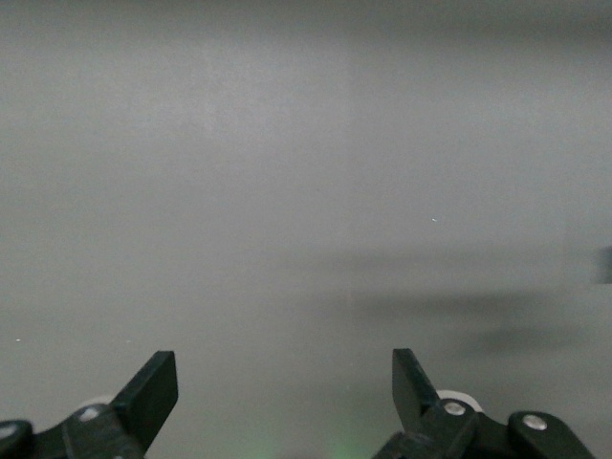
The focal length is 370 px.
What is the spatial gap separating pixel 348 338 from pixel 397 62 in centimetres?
44.5

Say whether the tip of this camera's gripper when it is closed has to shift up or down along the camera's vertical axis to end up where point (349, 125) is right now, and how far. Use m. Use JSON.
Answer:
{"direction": "up", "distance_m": 0.227}

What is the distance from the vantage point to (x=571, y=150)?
0.58 m

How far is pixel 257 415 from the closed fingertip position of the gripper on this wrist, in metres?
0.56

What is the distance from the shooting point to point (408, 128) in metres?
0.57

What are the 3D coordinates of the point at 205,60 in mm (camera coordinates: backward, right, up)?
(-545, -154, 256)

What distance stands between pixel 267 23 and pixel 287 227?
0.993 ft

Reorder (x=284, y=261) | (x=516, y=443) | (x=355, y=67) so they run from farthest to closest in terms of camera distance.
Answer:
(x=284, y=261), (x=355, y=67), (x=516, y=443)

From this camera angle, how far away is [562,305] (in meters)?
0.63

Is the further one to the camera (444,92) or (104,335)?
(104,335)

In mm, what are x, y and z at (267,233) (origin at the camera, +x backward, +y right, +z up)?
(-596, -67, 0)

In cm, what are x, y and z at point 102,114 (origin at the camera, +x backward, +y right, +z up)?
(-55.7, -31.3, 18.1)

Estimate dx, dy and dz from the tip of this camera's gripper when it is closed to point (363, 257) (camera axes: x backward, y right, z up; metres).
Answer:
(-0.441, 0.100, 0.023)

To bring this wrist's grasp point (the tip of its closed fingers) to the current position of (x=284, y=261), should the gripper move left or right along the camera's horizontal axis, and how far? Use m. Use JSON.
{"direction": "left", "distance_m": 0.030}

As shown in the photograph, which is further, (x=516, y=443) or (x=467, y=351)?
(x=467, y=351)

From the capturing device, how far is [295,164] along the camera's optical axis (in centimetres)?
57.5

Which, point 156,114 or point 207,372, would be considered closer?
point 156,114

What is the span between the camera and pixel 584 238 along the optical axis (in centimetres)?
60.4

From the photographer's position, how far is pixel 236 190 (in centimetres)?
58.2

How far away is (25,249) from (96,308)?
0.14 metres

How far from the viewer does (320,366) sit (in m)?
0.64

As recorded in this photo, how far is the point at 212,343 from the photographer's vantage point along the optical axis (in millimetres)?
631

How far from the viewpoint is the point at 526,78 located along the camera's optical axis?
1.820 ft

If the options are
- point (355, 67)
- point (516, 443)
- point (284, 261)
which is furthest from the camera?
point (284, 261)

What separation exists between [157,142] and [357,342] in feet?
1.51

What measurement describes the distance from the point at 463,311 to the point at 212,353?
0.43 m

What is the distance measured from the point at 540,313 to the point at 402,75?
45.9 centimetres
